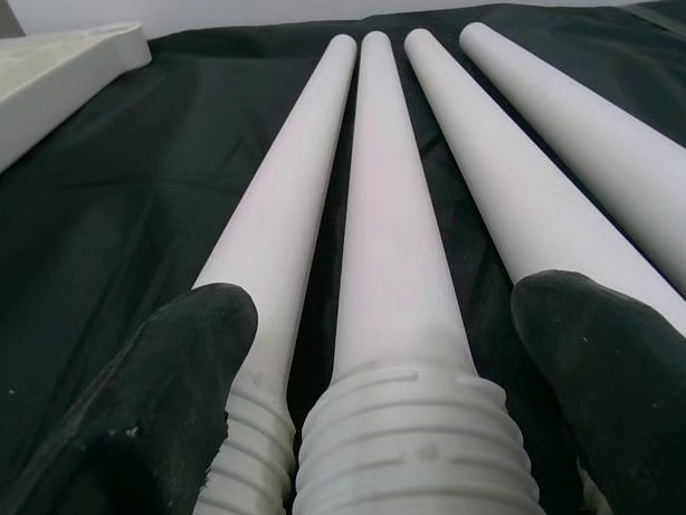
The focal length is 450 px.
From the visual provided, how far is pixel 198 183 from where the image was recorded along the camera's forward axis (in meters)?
0.25

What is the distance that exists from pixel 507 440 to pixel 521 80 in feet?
0.80

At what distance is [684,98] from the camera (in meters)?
0.28

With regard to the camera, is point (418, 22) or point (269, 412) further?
point (418, 22)

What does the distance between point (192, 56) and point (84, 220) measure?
27.8 centimetres

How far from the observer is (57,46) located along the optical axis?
0.41 m

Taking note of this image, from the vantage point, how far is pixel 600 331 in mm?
71

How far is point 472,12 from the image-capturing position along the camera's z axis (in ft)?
1.47

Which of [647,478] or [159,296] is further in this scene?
[159,296]

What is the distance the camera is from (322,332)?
0.17m

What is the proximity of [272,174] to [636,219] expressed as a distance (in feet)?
0.47

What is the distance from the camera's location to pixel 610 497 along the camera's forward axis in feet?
0.23

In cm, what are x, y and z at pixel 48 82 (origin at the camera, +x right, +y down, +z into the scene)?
(-22.5, -13.4, 34.2)

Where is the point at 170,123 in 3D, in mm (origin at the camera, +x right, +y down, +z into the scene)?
(-128, -100, 334)

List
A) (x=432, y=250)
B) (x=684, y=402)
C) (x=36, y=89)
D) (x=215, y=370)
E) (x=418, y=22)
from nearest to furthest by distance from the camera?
(x=684, y=402), (x=215, y=370), (x=432, y=250), (x=36, y=89), (x=418, y=22)

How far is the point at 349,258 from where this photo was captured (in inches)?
5.95

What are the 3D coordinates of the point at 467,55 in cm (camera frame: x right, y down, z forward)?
(10.6, -17.2, 37.8)

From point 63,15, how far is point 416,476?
546mm

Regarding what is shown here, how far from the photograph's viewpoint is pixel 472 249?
0.633 feet

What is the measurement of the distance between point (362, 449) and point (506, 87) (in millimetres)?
264

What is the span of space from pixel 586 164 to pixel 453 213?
0.205 ft

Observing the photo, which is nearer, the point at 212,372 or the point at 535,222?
the point at 212,372

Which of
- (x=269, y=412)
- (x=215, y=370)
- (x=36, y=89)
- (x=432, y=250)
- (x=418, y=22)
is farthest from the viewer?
(x=418, y=22)
